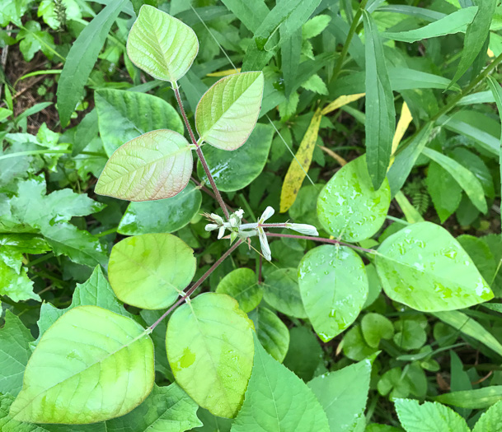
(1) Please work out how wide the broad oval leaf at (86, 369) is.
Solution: 55 millimetres, roughly.
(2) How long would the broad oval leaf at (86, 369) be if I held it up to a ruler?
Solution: Looks like 77 millimetres.
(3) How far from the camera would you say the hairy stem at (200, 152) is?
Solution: The depth is 245 millimetres.
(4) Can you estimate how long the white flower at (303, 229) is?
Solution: Around 16 millimetres long.
